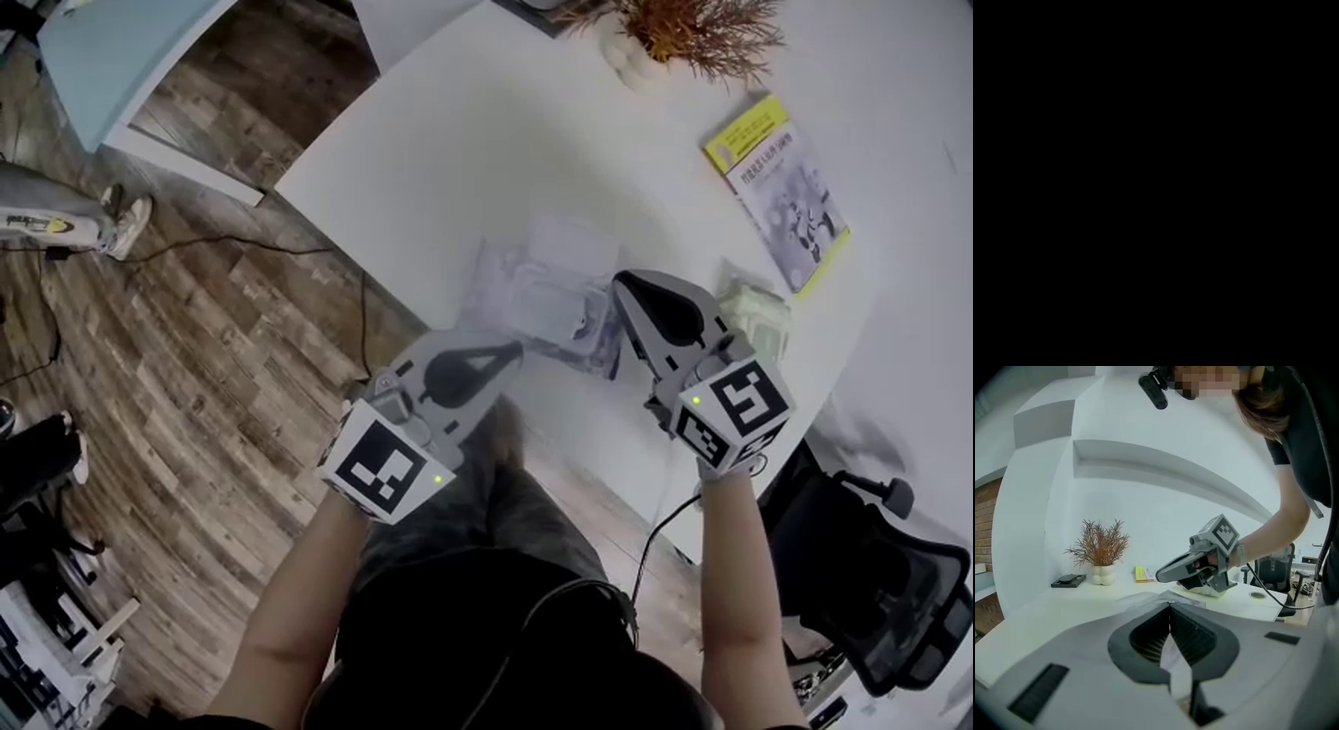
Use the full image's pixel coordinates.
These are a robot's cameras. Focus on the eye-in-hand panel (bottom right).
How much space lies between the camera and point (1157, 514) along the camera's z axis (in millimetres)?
668

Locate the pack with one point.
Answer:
[1154, 598]

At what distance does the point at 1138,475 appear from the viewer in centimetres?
61.7

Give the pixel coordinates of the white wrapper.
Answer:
[1173, 657]

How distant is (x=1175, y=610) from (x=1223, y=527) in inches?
7.06

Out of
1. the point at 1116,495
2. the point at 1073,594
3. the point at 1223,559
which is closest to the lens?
the point at 1223,559

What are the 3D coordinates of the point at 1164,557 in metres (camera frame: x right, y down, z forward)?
(0.053, 0.063, 0.698)

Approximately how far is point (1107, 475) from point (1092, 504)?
20.1cm

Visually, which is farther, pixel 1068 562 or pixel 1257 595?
pixel 1068 562

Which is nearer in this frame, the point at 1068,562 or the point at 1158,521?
the point at 1068,562

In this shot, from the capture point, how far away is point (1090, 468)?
0.528 metres

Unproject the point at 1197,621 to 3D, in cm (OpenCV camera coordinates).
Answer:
(2.8, 5.3, 6.4)

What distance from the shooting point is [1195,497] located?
748 millimetres

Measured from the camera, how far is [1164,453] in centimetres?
51.7

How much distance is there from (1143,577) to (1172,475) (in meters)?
0.711

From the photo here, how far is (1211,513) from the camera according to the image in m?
0.801

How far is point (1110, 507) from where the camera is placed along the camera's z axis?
585mm

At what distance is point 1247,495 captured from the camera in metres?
0.793

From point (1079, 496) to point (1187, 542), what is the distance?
74.5cm
